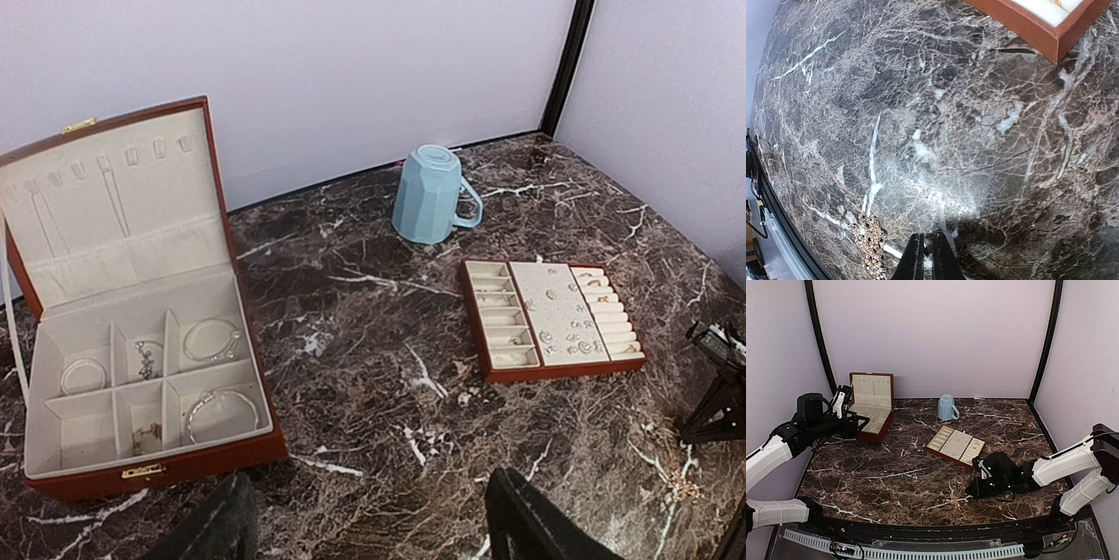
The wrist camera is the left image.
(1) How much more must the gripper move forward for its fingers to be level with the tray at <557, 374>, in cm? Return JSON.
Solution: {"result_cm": 24.7}
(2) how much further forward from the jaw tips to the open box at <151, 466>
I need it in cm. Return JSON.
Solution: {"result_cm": 10.9}
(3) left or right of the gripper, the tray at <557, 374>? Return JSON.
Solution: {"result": "right"}
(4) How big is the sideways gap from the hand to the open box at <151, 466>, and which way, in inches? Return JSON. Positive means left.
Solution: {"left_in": 6.4}
